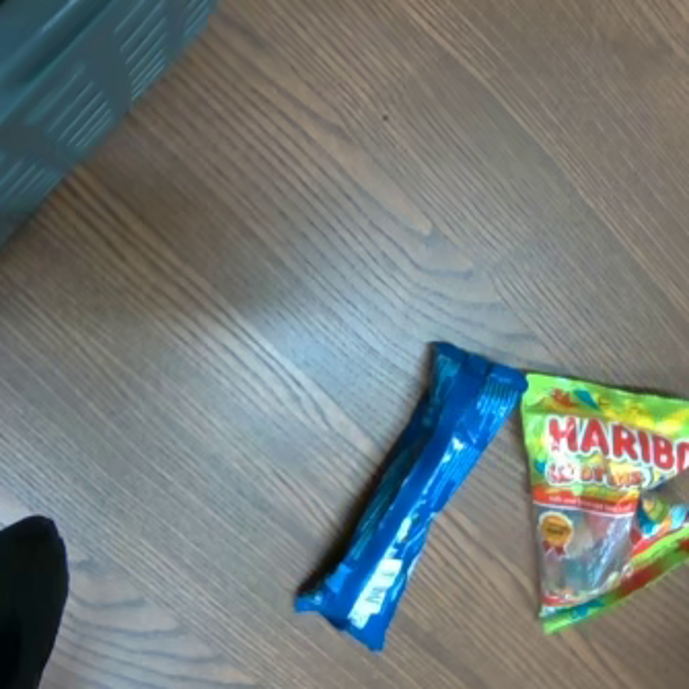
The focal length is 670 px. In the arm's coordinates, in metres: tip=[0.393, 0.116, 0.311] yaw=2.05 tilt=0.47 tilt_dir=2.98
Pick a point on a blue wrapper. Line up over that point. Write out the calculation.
Blue wrapper: at (476, 389)
Where the gripper would land: (249, 333)
Offset right in the image ≈ 0.132 m
Offset up in the image ≈ -0.034 m
Image right, in the arm's axes = (cos(yaw), sin(yaw)) = (cos(2.05), sin(2.05)) = (-0.461, 0.887)
Image up, in the arm's axes = (-sin(yaw), cos(yaw)) = (-0.887, -0.461)
Move = offset right × image right + offset up × image up = 0.132 × (-0.461, 0.887) + (-0.034) × (-0.887, -0.461) = (-0.031, 0.133) m
Target = tip + move = (0.393, 0.116) + (-0.031, 0.133) = (0.362, 0.249) m
Distance to move = √((-0.031)² + 0.133²) = 0.137 m
Lined up to begin with (within 0.02 m)? 0.137 ≥ 0.02, so no
